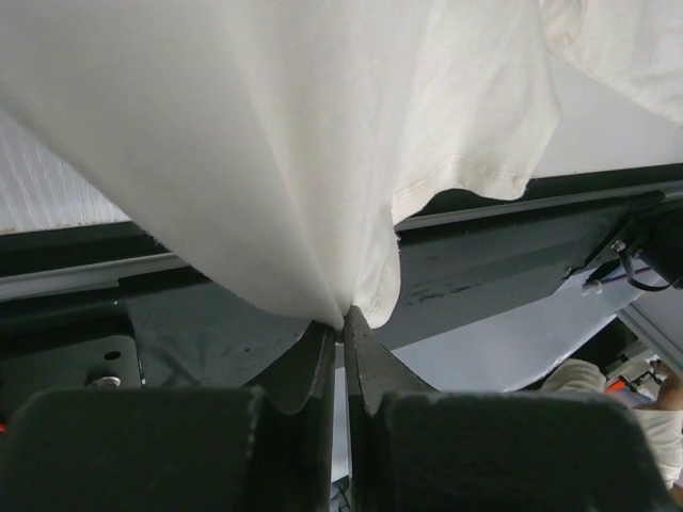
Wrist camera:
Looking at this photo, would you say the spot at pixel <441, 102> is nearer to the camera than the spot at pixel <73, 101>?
no

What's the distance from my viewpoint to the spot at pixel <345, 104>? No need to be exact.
0.14 metres

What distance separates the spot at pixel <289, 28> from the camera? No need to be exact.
0.11 metres

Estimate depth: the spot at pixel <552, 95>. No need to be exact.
0.19 metres

